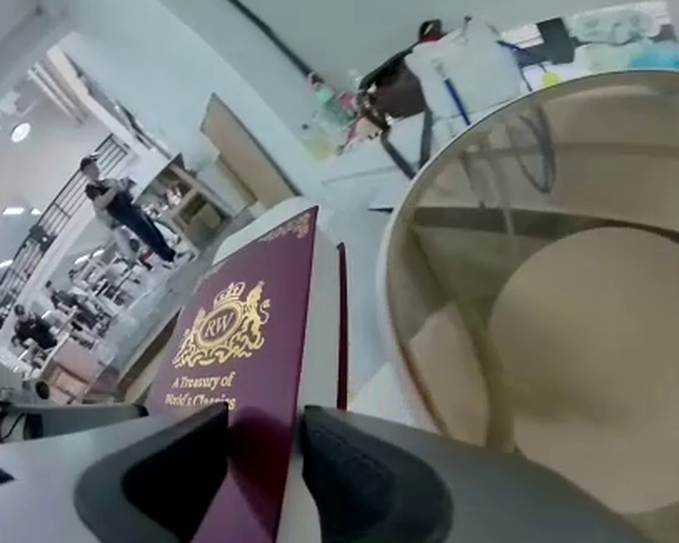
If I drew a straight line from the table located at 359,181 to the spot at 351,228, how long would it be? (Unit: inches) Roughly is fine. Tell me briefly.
Straight line: 26 inches.
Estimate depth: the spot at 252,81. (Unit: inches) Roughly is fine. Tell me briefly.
Close to 35 inches.
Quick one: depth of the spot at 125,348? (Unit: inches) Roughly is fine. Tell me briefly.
Somewhere near 68 inches.
